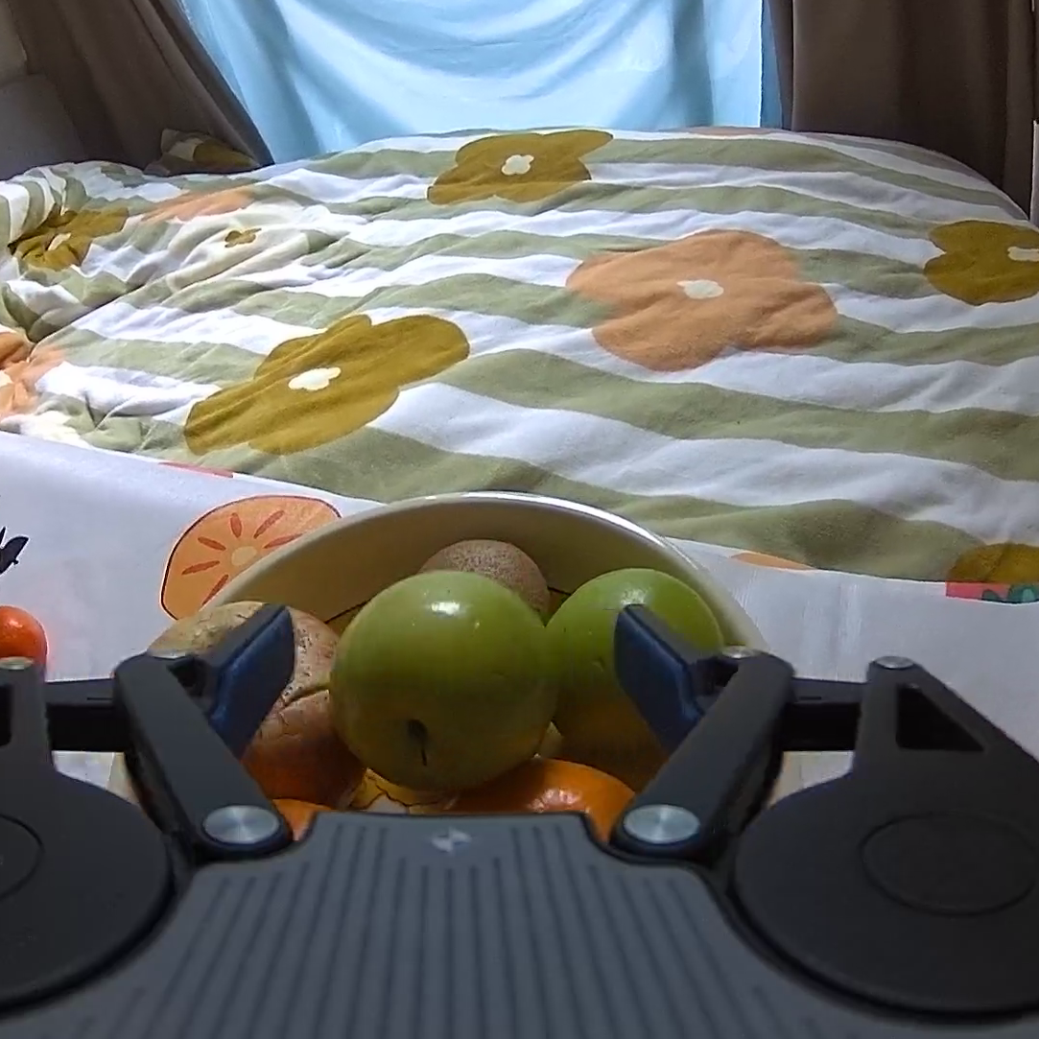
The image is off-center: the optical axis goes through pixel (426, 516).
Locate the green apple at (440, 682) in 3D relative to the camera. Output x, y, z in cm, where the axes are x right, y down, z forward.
(-0.1, 5.1, 15.0)
